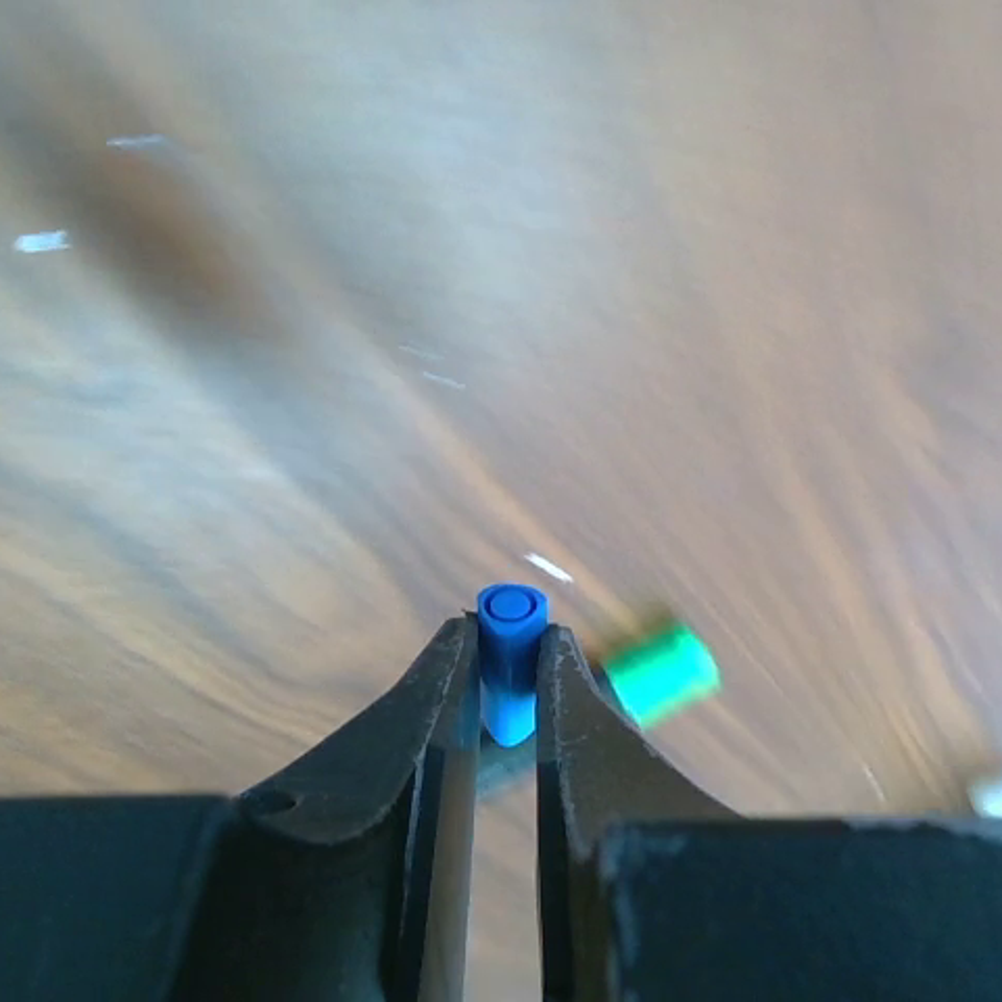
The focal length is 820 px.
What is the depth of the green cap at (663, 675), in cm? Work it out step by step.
Actual size ≈ 2.7 cm
Opposite edges: (645, 640), (680, 707)
Apparent size = √((680 - 645)² + (707 - 640)²) = 76 px
Distance = focal length · actual size / apparent size = 820 · 2.7 / 76 = 29.1 cm
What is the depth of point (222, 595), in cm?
20.8
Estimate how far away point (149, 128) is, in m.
0.148
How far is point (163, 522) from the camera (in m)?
0.191
